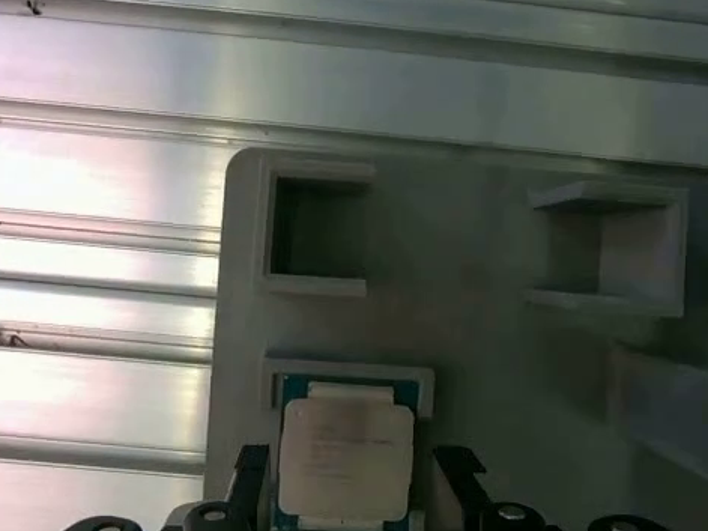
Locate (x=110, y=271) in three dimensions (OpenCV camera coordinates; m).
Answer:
(-0.087, 0.002, 0.208)

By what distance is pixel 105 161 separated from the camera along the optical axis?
0.676ft

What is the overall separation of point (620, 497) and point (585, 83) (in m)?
0.150

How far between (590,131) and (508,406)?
0.342 ft

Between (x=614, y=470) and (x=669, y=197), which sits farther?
(x=614, y=470)

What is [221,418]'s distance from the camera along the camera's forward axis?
0.669 ft

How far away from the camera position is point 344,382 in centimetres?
19.9

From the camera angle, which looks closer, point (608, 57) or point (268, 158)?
point (268, 158)

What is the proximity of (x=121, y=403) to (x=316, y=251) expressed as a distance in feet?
0.290

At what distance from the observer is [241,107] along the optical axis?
21.0 centimetres

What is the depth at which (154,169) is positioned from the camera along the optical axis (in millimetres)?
208

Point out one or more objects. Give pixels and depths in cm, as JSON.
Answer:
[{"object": "cpu", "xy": [343, 461], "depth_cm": 19.6}]

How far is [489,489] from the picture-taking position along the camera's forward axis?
130 mm

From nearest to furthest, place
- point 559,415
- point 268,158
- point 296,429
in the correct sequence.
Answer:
point 268,158, point 296,429, point 559,415

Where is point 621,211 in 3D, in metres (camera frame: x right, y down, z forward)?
(0.087, -0.018, 0.199)

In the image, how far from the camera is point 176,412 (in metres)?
0.211

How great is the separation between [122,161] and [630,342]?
19.3cm

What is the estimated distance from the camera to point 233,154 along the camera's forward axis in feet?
0.687
